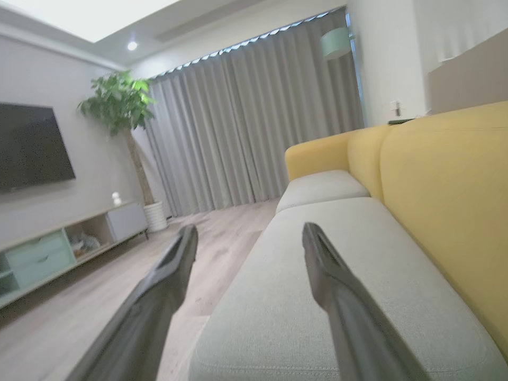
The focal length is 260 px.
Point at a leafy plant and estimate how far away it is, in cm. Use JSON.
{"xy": [117, 106], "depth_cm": 290.6}
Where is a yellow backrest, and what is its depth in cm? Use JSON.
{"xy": [482, 164], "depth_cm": 46.5}
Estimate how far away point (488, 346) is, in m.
0.392
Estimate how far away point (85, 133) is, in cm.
286.0
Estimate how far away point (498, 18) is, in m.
1.058
